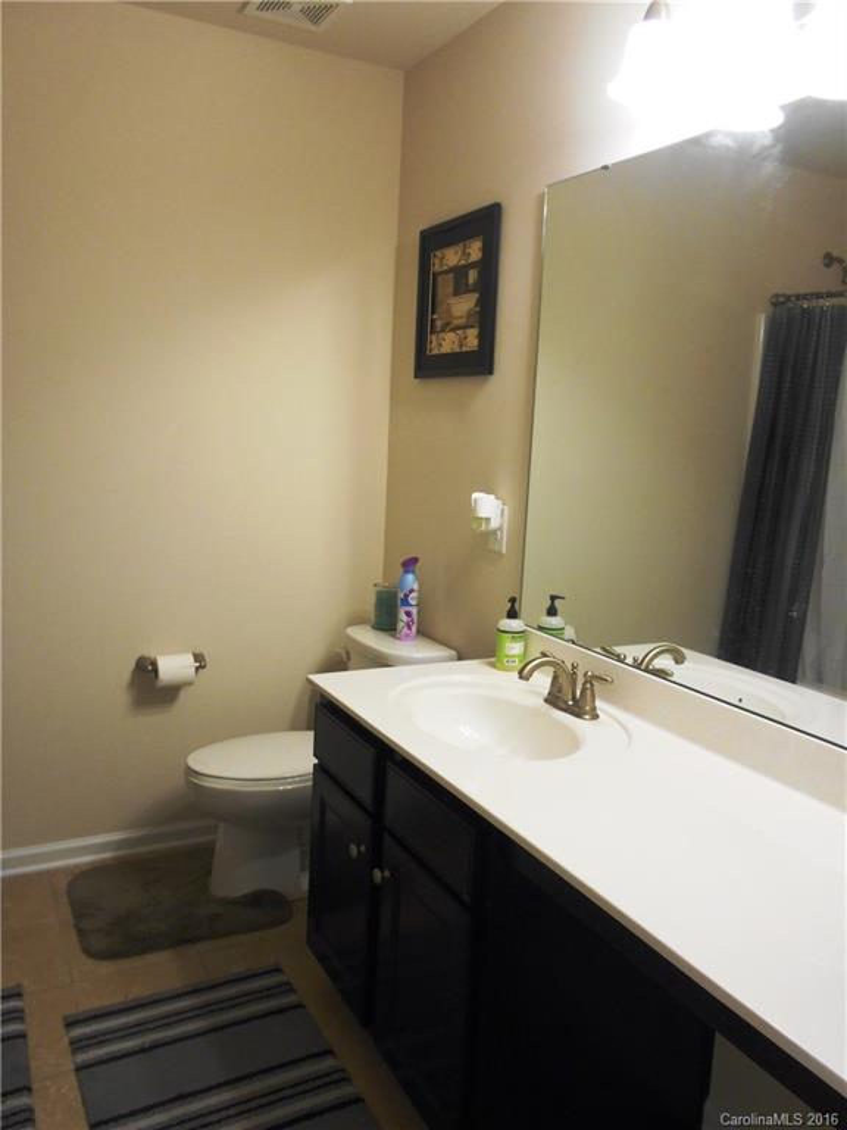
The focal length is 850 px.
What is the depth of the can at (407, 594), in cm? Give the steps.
Edge pixels: (410, 556), (406, 641)
Actual span ≈ 26.0 cm
Span in the image = √((410 - 406)² + (641 - 556)²) = 85 px
Distance = focal length · actual span / span in the image = 850 · 26.0 / 85 = 260.0 cm
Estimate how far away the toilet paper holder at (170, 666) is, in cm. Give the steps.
Edge pixels: (133, 669), (207, 664)
Actual span ≈ 22.3 cm
Span in the image = √((207 - 133)² + (669 - 664)²) = 74 px
Distance = focal length · actual span / span in the image = 850 · 22.3 / 74 = 256.1 cm
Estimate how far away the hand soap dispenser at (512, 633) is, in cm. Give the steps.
Edge pixels: (514, 595), (509, 671)
Actual span ≈ 19.2 cm
Span in the image = √((514 - 509)² + (671 - 595)²) = 76 px
Distance = focal length · actual span / span in the image = 850 · 19.2 / 76 = 214.7 cm
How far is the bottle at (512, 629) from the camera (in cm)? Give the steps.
Edge pixels: (514, 595), (509, 671)
Actual span ≈ 19.2 cm
Span in the image = √((514 - 509)² + (671 - 595)²) = 76 px
Distance = focal length · actual span / span in the image = 850 · 19.2 / 76 = 214.7 cm
